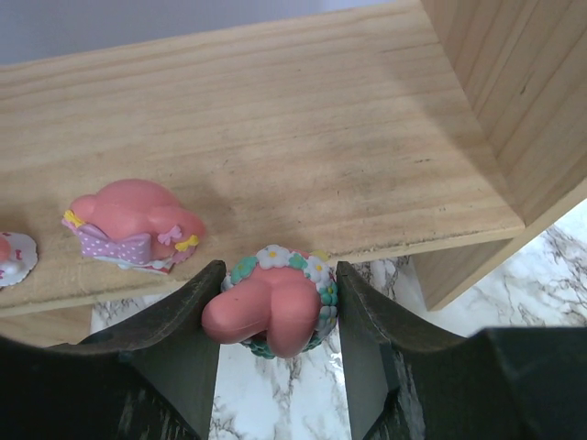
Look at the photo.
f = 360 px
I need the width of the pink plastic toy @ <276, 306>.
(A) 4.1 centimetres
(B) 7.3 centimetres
(A)
